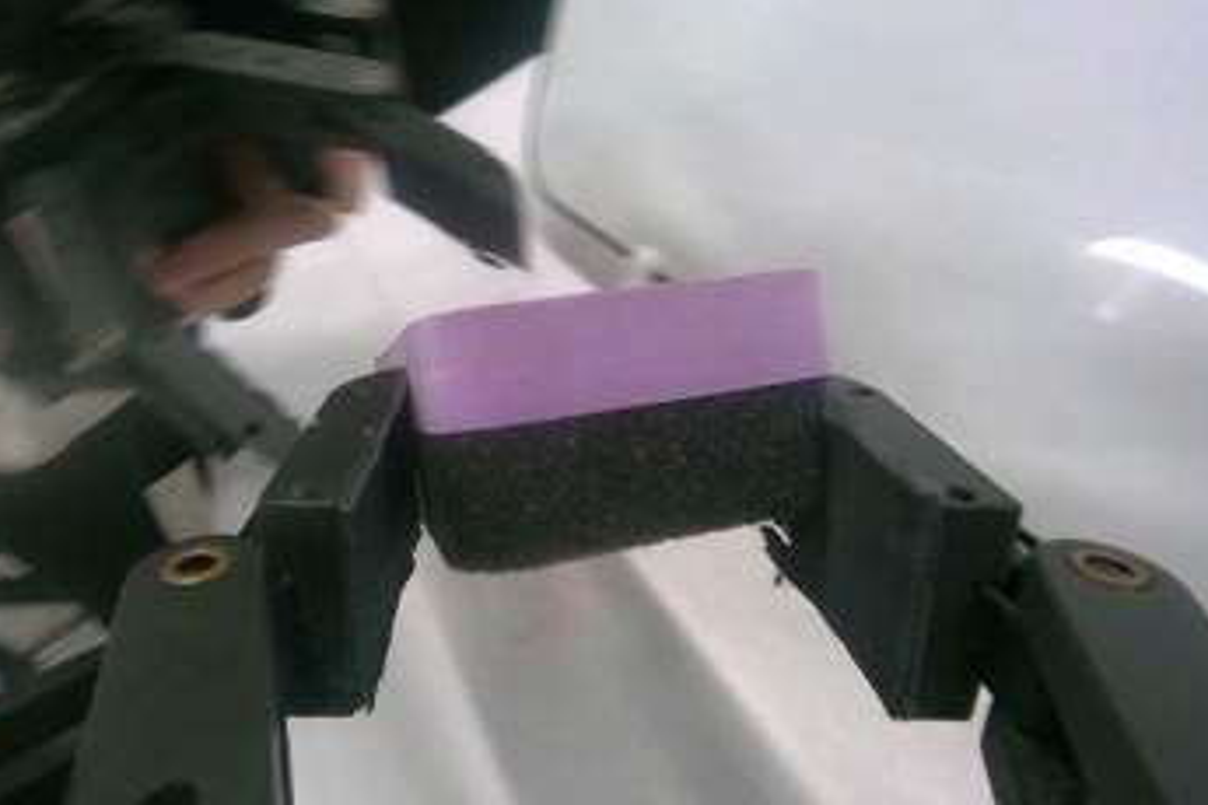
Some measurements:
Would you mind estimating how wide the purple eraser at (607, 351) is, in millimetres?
about 13 mm

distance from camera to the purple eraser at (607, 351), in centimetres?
about 8.5 cm

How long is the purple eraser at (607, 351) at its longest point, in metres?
about 0.047 m

